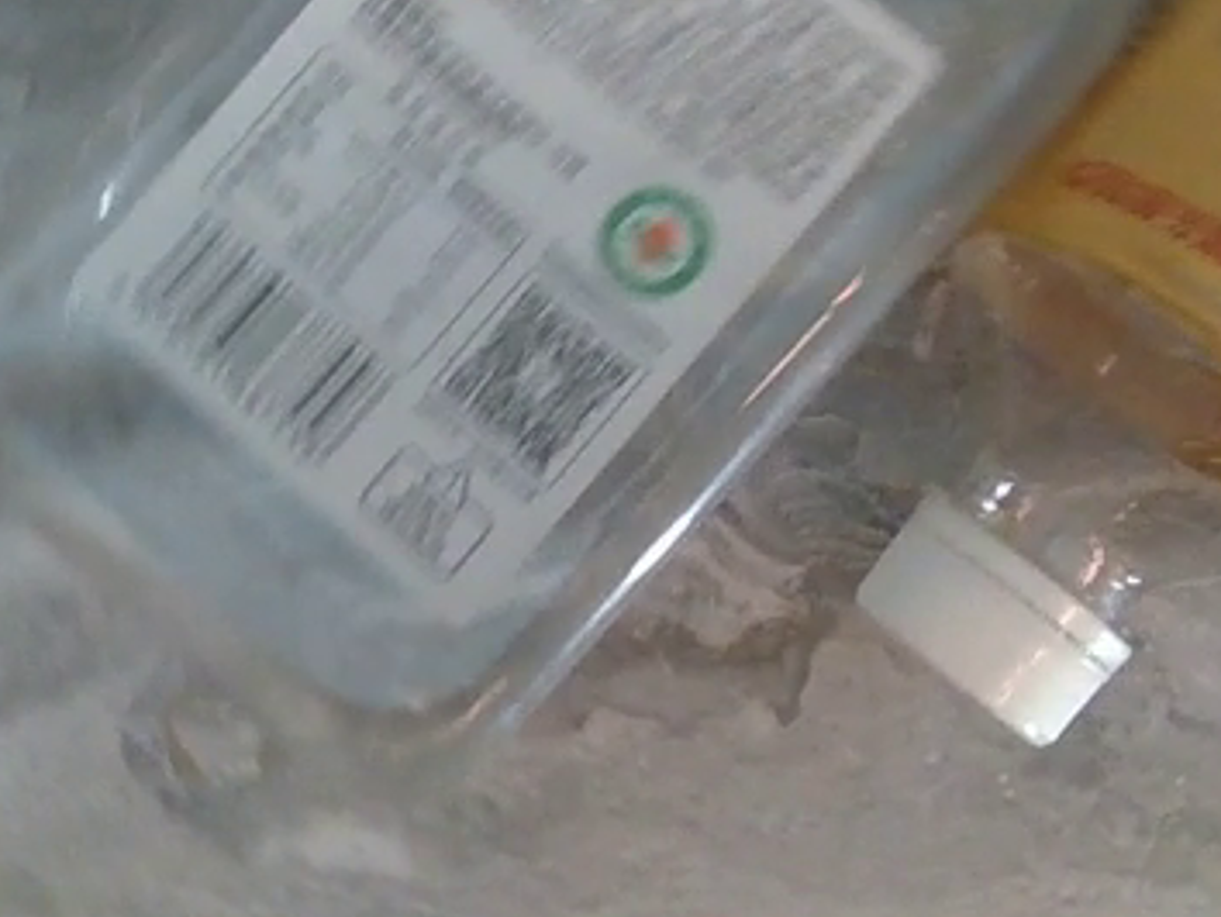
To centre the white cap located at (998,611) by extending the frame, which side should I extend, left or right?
Right.
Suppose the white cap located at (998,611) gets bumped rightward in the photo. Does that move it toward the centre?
No.
